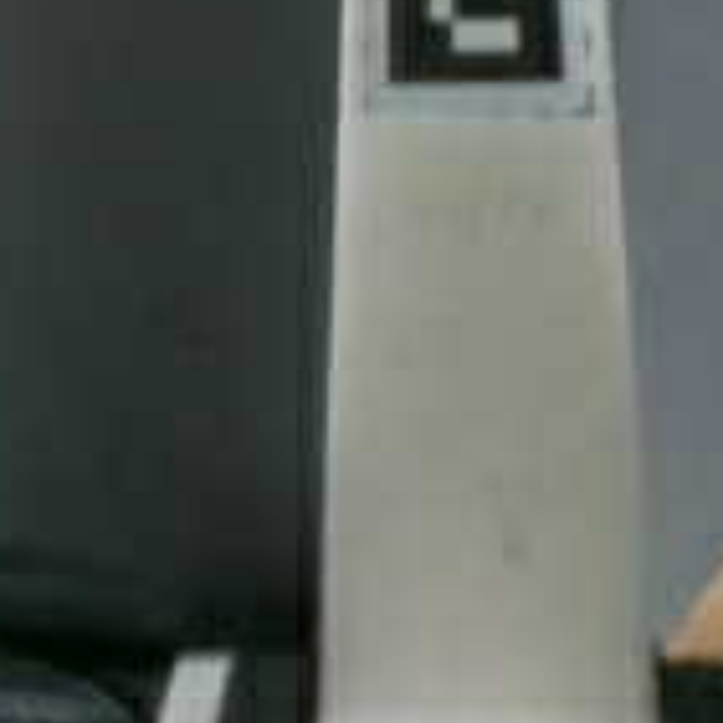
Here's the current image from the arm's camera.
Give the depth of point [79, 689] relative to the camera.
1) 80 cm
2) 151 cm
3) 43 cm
3

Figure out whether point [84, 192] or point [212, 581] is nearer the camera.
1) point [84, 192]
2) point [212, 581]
1

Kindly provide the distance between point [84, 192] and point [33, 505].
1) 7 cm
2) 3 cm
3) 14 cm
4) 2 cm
3

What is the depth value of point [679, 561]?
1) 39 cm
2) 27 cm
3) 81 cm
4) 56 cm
1

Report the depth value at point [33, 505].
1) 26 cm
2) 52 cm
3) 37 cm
3

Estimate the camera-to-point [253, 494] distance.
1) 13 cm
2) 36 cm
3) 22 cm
2

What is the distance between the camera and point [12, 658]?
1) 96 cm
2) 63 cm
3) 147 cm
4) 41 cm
4

